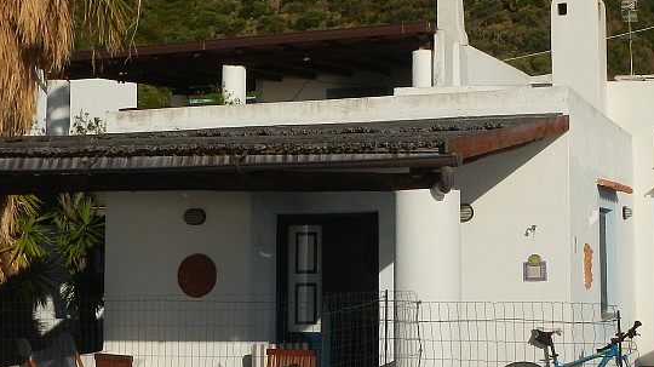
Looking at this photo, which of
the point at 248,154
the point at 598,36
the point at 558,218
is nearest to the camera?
the point at 248,154

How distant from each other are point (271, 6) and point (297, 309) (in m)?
32.3

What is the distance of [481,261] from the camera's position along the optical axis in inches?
399

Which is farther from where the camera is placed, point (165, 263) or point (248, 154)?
point (165, 263)

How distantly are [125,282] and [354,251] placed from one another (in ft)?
7.85

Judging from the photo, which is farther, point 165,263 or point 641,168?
point 641,168

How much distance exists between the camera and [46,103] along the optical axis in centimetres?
1992

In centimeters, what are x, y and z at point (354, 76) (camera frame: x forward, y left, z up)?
(1926, -50, 196)

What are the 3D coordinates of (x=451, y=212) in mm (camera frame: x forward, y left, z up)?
(7350, -873, -205)

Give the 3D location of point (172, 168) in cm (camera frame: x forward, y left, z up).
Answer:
(777, 110, 11)

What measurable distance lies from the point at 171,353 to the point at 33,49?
3327 millimetres

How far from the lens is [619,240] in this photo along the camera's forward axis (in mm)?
12681

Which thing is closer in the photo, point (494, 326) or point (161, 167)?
point (161, 167)

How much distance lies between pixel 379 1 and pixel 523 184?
32121 mm

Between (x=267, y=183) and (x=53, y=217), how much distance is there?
20.5ft

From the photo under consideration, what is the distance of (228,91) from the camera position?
16.7 meters

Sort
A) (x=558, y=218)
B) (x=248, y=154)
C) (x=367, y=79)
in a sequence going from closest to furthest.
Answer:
(x=248, y=154) → (x=558, y=218) → (x=367, y=79)

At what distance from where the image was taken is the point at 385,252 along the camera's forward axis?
10154mm

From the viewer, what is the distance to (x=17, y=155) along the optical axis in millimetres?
8266

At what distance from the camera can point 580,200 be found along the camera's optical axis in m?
10.4

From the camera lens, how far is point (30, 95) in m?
11.1

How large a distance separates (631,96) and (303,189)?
7157mm

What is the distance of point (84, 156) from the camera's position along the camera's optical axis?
7.99 m
